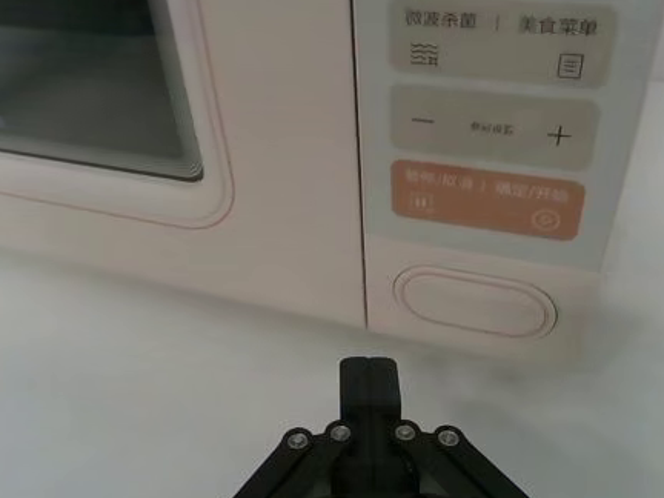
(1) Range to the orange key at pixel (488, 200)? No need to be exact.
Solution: 19 cm
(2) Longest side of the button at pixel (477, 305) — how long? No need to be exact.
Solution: 6 cm
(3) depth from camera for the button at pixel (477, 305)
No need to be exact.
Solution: 22 cm
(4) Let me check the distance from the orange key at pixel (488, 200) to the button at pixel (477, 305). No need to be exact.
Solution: 5 cm
